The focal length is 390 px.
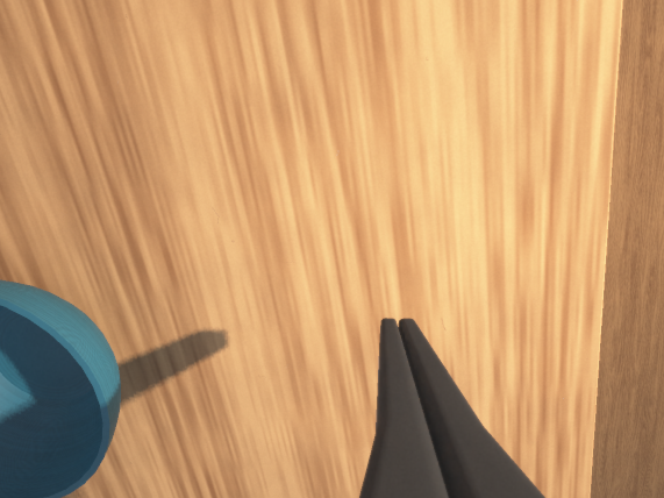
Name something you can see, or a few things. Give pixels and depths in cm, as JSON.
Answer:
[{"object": "bowl", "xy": [29, 395], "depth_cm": 20.9}]

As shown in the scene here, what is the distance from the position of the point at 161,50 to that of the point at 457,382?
0.214 m

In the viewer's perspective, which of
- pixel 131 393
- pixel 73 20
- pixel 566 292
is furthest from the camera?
pixel 131 393

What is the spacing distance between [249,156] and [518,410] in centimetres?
19.6

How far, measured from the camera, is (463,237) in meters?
0.185

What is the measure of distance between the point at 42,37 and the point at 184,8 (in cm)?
6.2

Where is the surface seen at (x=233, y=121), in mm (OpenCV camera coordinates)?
(-44, -56, 170)

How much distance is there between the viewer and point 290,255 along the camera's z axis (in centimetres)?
18.8

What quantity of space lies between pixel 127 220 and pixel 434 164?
0.146m

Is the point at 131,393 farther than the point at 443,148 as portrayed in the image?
Yes

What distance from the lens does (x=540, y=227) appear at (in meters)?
0.183

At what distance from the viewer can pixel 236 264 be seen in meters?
0.190

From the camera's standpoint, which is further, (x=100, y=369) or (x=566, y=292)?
(x=566, y=292)

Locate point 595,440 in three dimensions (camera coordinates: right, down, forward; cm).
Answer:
(74.3, 53.8, 109.4)

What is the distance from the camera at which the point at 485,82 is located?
0.164m

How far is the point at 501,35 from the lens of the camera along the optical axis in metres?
0.158

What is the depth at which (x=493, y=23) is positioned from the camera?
6.19 inches

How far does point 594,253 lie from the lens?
0.612 ft
